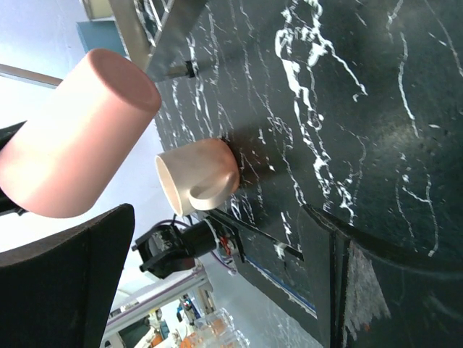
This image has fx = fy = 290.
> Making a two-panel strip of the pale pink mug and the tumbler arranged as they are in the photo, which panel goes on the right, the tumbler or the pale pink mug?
the pale pink mug
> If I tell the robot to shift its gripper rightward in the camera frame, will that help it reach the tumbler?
no
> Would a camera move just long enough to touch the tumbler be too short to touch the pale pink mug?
yes
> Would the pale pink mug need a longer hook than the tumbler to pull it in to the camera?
yes
